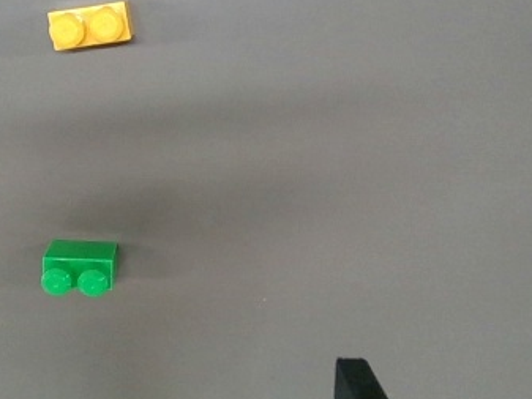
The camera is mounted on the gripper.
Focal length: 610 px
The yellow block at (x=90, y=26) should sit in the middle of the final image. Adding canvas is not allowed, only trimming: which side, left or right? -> Right.
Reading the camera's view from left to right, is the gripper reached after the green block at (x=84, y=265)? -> Yes.
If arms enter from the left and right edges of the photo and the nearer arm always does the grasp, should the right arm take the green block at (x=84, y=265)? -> No.
